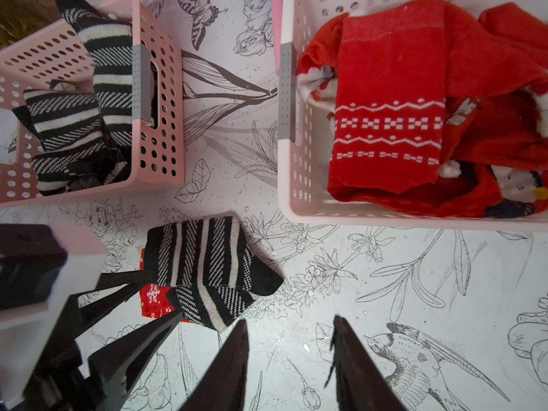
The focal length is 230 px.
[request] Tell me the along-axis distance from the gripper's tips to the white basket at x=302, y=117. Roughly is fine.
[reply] 17 centimetres
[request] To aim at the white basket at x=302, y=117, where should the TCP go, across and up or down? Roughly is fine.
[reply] Right by 1 centimetre, up by 6 centimetres
